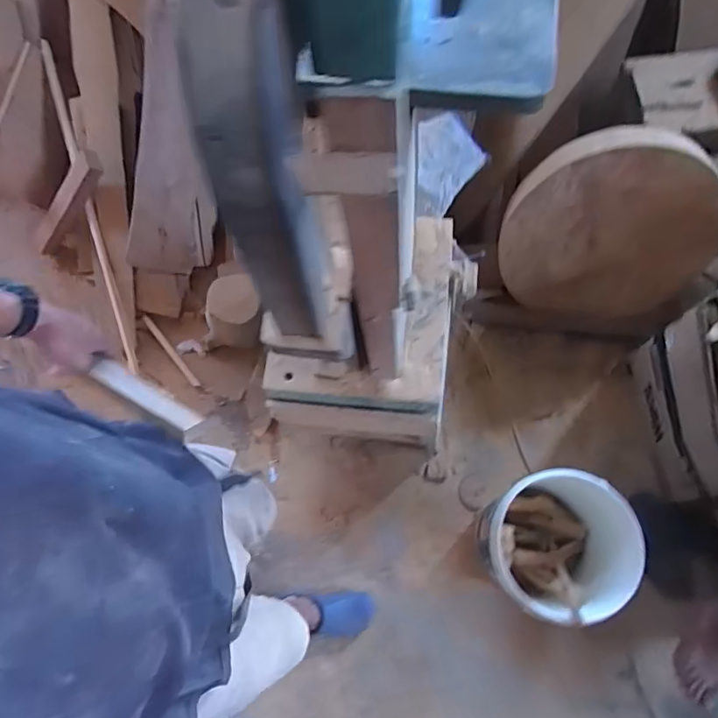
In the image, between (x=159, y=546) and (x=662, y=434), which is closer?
(x=159, y=546)

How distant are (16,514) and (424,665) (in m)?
1.237

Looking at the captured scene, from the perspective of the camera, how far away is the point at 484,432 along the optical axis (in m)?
1.416

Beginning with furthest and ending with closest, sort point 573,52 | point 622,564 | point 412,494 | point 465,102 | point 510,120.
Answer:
point 412,494 → point 510,120 → point 573,52 → point 622,564 → point 465,102

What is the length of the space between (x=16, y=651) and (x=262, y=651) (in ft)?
1.597

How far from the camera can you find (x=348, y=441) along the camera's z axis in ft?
4.620

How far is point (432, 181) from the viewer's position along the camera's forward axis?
125.9 centimetres

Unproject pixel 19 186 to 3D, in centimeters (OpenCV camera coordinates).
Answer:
(-102.2, -51.6, 153.7)

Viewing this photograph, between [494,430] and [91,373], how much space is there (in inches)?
43.35

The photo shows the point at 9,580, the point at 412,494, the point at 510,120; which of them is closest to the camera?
the point at 9,580

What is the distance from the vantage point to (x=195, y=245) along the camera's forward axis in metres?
1.532

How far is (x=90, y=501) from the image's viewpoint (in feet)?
0.942

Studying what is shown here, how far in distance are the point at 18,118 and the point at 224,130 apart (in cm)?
162.8

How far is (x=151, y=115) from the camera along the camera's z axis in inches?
54.34

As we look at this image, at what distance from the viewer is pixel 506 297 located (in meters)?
1.495

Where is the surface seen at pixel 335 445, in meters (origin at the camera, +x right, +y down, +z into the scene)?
(-0.066, 0.254, 1.407)

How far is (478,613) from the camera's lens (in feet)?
3.952

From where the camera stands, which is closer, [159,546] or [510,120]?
[159,546]

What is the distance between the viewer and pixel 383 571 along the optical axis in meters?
1.292

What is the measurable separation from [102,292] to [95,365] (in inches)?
43.19

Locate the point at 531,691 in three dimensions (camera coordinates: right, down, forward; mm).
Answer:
(435, 837, 1164)

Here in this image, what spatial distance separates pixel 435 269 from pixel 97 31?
3.955 feet

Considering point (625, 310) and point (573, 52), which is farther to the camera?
point (625, 310)
